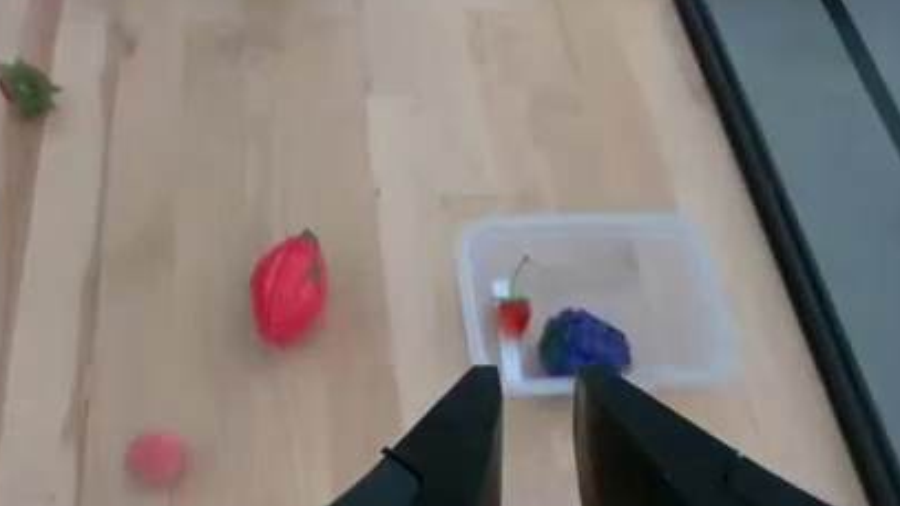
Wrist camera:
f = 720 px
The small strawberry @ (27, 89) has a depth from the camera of 49.8cm.
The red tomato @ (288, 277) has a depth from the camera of 44.2cm.
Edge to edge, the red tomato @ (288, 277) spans 4.6cm.
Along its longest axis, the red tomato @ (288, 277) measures 6.5cm.
